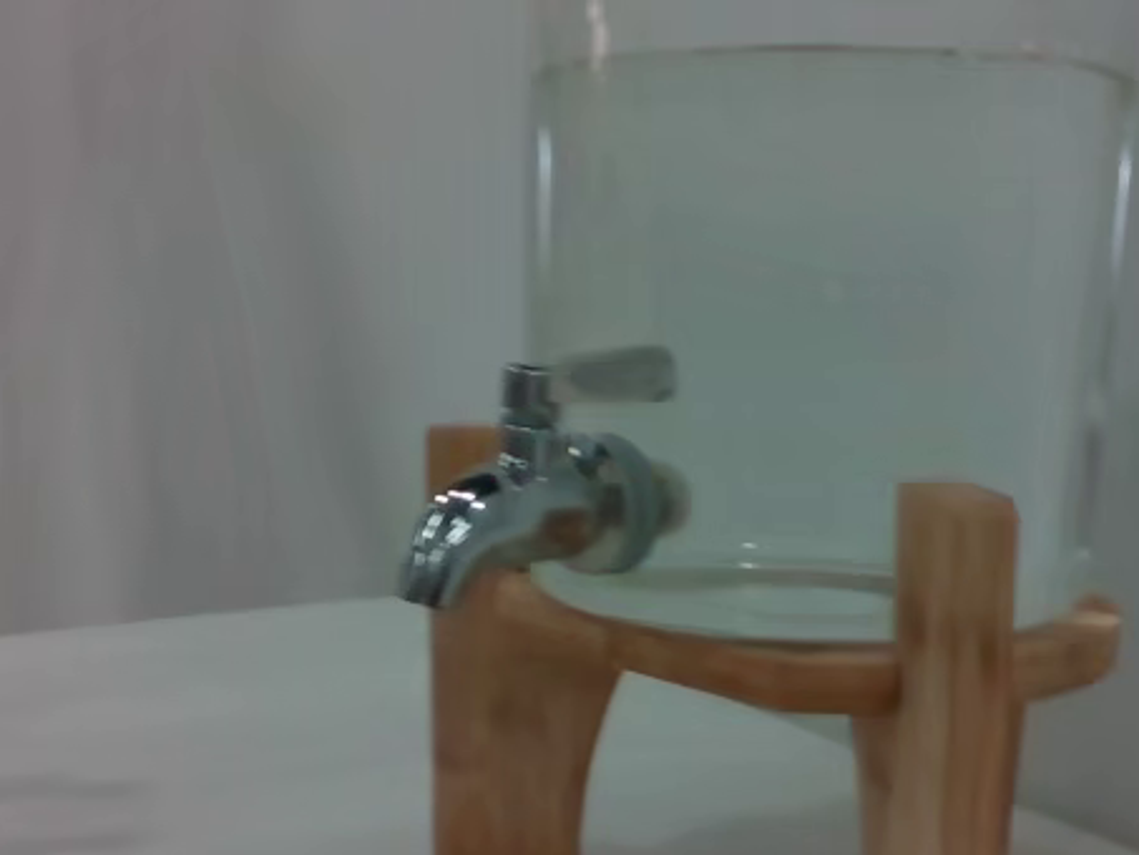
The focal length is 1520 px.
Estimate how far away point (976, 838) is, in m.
0.323
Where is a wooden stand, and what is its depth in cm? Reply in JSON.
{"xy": [526, 667], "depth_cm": 43.4}
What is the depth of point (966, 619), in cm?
31.3
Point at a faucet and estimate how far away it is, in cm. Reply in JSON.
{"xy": [577, 501], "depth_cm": 34.8}
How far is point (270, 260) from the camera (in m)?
1.003
